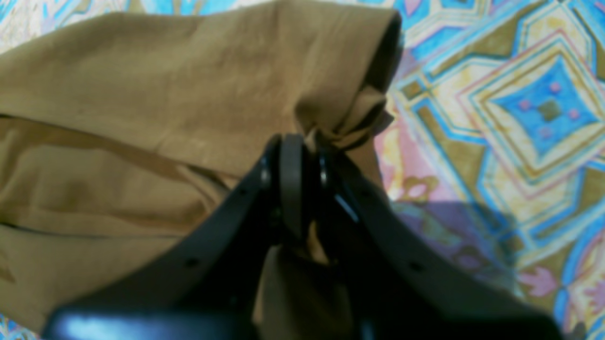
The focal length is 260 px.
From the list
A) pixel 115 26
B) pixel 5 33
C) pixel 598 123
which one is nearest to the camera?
pixel 598 123

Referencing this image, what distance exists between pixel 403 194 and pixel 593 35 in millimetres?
100

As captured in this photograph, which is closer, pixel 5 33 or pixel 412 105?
pixel 412 105

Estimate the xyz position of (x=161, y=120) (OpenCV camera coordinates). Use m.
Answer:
(-0.071, -0.026, 0.132)

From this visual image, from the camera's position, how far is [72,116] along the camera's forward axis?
139 mm

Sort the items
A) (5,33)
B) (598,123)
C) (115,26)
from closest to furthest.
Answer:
1. (598,123)
2. (115,26)
3. (5,33)

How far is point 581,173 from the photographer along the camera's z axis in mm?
101

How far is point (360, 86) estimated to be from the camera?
0.351 ft

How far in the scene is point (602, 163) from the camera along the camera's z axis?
99mm

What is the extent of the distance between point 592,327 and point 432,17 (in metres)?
0.140

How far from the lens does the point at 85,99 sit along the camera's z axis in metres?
0.139

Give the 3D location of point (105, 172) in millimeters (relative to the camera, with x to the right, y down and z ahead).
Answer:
(-108, 1, 142)

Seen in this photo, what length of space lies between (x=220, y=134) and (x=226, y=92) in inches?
0.81

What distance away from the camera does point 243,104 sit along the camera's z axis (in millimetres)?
123

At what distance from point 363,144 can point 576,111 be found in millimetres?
86

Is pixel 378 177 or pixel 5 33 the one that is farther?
pixel 5 33

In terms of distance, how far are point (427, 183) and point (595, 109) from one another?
7.0cm

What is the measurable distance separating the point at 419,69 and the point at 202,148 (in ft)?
0.358

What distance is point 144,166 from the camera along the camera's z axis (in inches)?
5.48

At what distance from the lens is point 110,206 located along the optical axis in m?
0.140

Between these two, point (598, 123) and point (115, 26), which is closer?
point (598, 123)

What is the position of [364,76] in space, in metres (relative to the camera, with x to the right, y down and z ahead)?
(0.026, -0.039, 0.107)

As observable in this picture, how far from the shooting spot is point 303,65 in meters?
0.114
